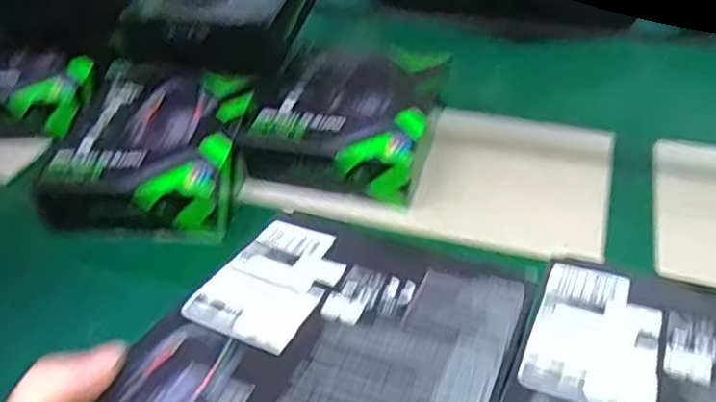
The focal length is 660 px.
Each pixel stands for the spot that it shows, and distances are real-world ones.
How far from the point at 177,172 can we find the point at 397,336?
0.985ft

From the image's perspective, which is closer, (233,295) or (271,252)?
(233,295)

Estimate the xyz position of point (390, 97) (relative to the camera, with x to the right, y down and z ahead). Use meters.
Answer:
(0.030, -0.096, 0.612)

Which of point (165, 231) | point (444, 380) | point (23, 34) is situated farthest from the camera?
point (23, 34)

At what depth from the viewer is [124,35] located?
710mm

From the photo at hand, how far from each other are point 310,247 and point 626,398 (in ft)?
0.58

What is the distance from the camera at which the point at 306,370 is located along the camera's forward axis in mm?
289

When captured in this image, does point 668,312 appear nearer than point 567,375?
No

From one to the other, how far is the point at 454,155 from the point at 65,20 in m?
0.44

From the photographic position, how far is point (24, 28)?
2.341 feet

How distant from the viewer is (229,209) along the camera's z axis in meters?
0.58

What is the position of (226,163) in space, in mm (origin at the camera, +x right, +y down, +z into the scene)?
(-110, -31, 553)

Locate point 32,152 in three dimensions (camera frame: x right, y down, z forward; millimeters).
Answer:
(-325, -49, 660)

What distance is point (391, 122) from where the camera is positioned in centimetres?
58.3

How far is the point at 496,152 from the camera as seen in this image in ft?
2.07

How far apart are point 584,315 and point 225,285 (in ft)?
0.59

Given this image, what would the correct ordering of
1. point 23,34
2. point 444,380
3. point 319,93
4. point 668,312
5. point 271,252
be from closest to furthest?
point 444,380
point 668,312
point 271,252
point 319,93
point 23,34

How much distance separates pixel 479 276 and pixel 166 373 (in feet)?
0.55

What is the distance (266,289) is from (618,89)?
643mm

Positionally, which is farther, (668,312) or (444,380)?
(668,312)

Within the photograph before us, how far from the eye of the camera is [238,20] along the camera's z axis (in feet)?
2.07

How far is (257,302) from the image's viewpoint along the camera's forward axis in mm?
329

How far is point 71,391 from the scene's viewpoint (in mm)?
252
